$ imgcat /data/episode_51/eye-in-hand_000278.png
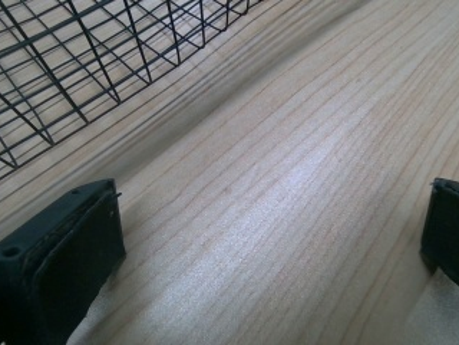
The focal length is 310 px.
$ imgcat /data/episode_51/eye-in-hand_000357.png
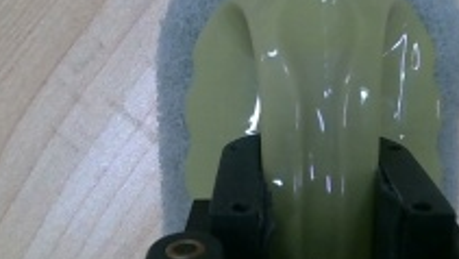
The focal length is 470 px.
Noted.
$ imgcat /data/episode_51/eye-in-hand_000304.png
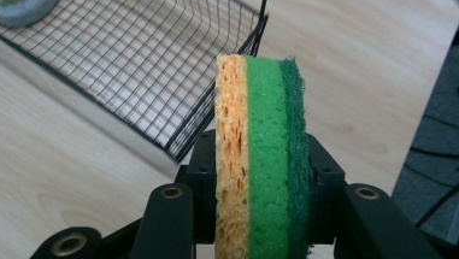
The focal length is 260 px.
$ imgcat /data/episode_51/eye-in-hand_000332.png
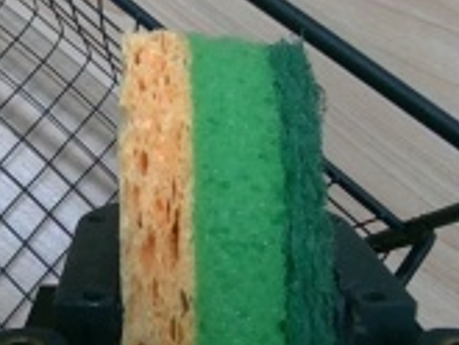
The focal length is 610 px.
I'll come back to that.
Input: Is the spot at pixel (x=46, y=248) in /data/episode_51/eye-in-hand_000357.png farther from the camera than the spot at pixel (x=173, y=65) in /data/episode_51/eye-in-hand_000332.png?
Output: yes
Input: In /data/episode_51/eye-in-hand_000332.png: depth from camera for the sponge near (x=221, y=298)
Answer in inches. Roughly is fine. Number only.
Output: 3
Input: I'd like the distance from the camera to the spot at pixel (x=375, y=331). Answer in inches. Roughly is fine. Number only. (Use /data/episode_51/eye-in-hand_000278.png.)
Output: 3
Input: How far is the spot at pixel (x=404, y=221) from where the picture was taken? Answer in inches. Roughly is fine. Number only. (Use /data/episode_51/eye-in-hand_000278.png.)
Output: 4
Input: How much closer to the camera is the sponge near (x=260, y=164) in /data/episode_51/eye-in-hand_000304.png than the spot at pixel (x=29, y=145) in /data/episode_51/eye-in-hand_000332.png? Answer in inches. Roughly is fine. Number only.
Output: 5
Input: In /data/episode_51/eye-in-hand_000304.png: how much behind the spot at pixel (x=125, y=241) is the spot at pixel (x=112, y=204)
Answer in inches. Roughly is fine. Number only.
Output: 7
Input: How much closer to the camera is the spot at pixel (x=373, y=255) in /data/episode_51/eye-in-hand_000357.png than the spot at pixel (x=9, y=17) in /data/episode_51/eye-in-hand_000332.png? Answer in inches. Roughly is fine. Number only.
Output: 5
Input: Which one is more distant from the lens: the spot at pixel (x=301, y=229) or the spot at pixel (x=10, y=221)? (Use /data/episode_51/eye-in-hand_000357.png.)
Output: spot at pixel (x=10, y=221)
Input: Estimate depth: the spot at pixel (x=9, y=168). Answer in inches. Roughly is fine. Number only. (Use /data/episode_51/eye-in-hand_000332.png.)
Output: 8
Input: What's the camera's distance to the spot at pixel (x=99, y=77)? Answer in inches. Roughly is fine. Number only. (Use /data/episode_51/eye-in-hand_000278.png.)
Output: 5
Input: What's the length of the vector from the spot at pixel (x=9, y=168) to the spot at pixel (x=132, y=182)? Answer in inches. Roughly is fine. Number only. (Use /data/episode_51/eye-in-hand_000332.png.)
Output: 6
